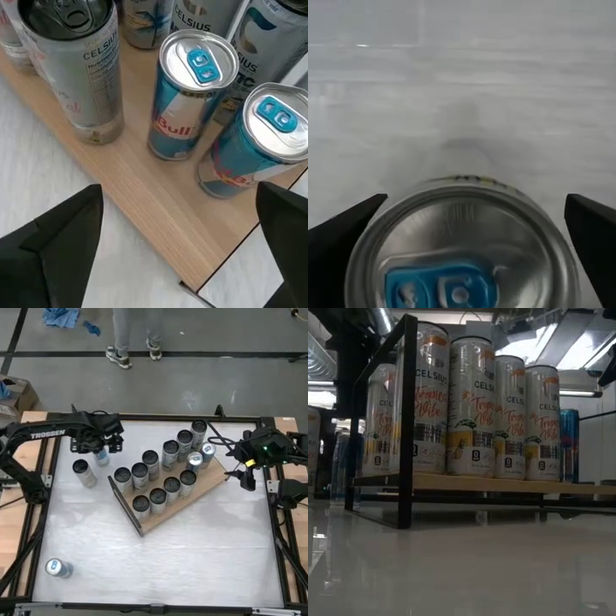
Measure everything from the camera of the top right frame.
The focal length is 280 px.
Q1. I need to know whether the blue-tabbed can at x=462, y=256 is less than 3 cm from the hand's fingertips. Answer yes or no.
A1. no

